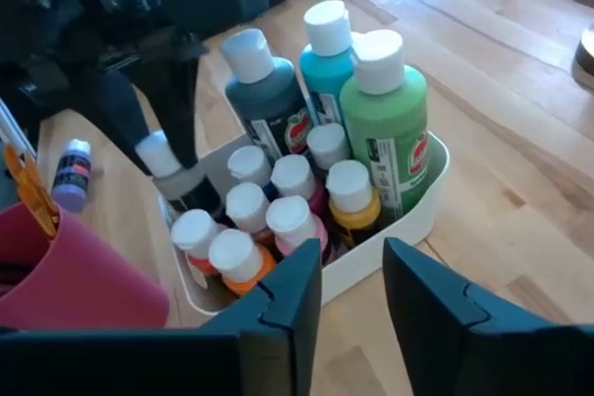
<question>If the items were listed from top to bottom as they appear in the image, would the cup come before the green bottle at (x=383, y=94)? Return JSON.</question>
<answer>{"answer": "no"}</answer>
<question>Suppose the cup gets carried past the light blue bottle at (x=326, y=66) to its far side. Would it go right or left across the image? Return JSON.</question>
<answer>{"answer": "right"}</answer>
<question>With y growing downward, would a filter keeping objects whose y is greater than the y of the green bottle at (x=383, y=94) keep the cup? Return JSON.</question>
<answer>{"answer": "yes"}</answer>
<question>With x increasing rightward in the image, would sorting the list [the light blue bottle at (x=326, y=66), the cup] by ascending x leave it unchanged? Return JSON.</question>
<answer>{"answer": "no"}</answer>
